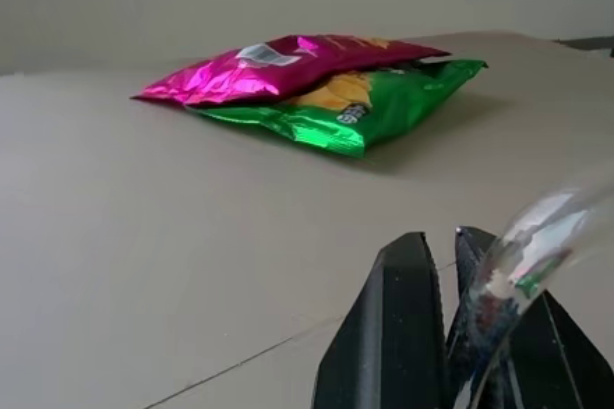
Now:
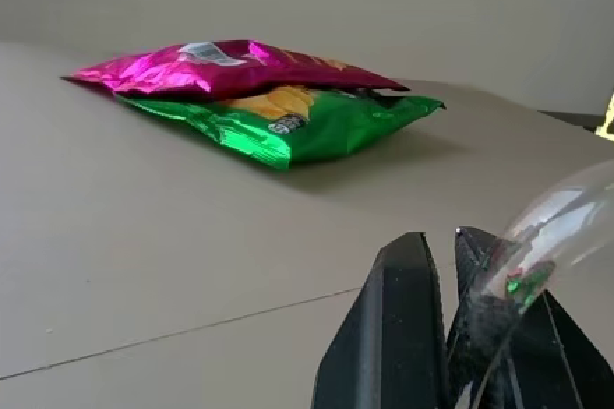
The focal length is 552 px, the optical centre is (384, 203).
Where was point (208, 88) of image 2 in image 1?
[276, 91]
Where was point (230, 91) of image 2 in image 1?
[294, 89]
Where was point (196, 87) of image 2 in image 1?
[266, 92]
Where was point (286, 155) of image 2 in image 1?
[360, 143]
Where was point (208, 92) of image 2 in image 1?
[277, 95]
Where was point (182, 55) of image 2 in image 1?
[241, 61]
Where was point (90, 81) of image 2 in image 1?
[159, 98]
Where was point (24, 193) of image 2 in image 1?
[153, 218]
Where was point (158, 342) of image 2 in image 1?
[314, 333]
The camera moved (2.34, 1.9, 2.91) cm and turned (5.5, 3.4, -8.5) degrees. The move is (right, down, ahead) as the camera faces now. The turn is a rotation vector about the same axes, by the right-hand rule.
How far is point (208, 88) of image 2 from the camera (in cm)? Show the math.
Same point in image 1: (276, 91)
Lens distortion: small
Corrected for the turn = (276, 91) rotated by (-5.5, -3.4, 8.5) degrees = (258, 127)
Disparity in x = 258 - 208 = 50 px
Pixels from centre = 258 - 384 = -126 px
Depth = (focal length * move right - pixels from centre * move ahead) / disparity = (552 * 2.34 - (-126) * 2.91) / 50 = (1291.68 - (-366.66)) / 50 = 1658.34 / 50 = 33.2 cm
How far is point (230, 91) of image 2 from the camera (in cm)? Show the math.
Same point in image 1: (294, 89)
Lens distortion: small
Corrected for the turn = (294, 89) rotated by (-5.5, -3.4, 8.5) degrees = (276, 128)
Disparity in x = 276 - 230 = 46 px
Pixels from centre = 276 - 384 = -108 px
Depth = (focal length * move right - pixels from centre * move ahead) / disparity = (552 * 2.34 - (-108) * 2.91) / 46 = (1291.68 - (-314.28)) / 46 = 1605.96 / 46 = 34.9 cm
